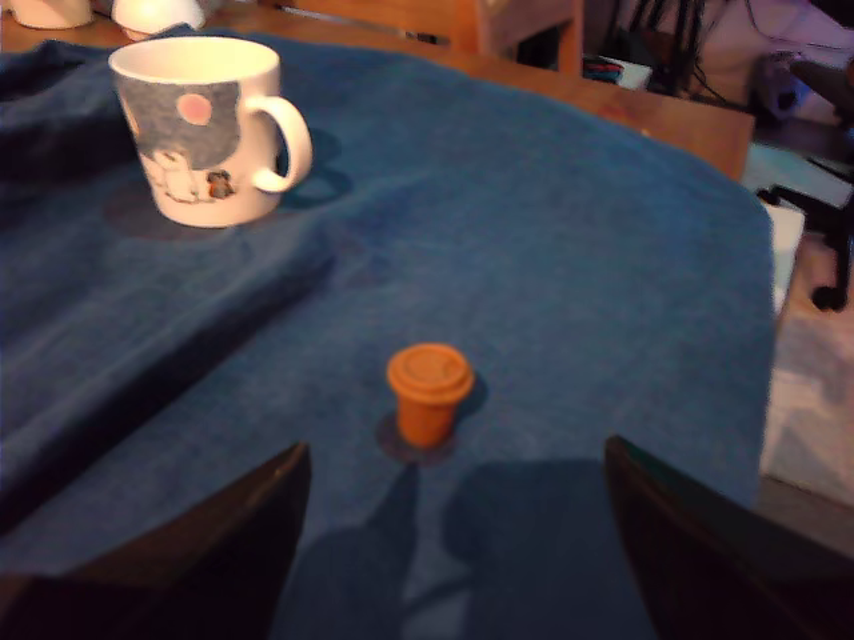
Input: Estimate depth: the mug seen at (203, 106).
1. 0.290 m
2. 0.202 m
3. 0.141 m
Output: 1
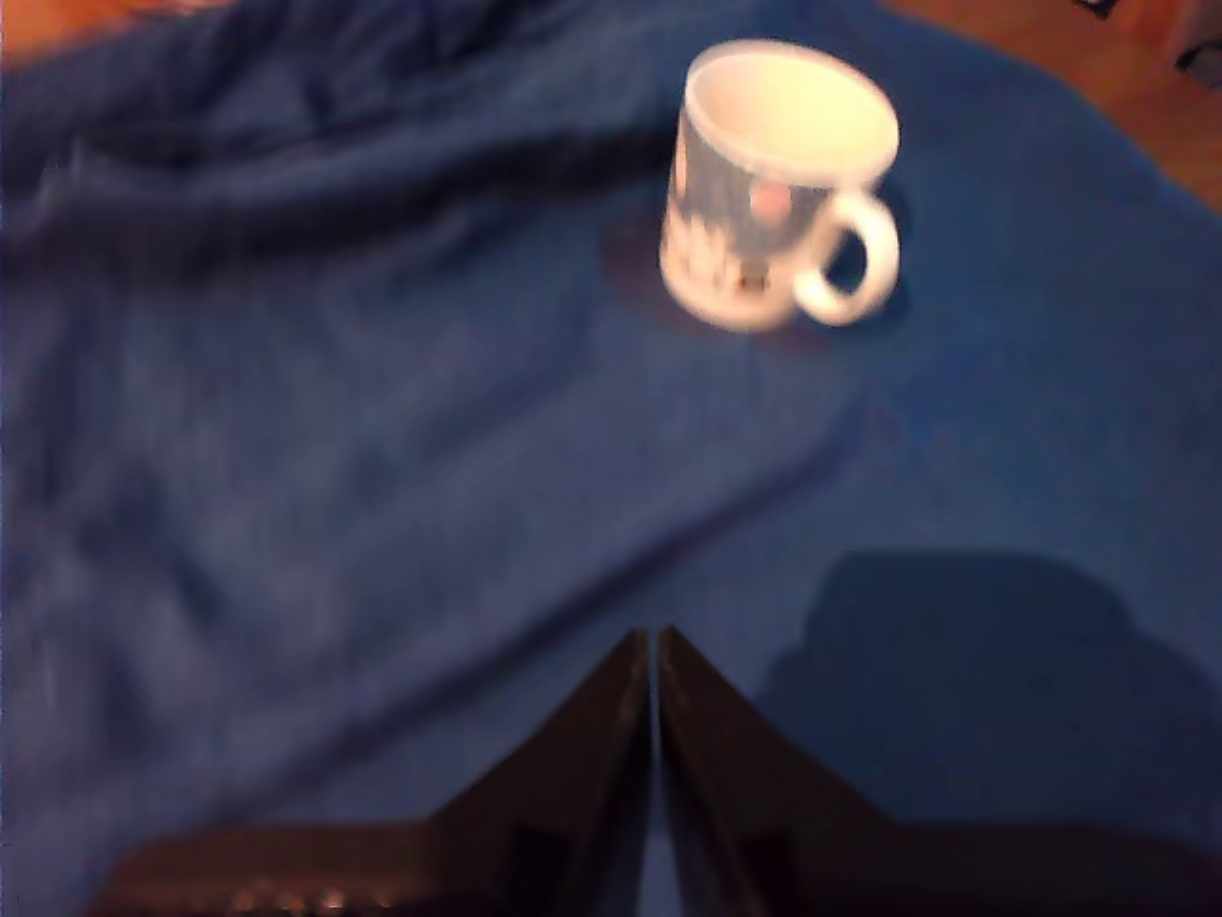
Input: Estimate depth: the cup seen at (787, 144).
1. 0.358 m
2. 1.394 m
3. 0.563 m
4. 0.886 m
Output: 1
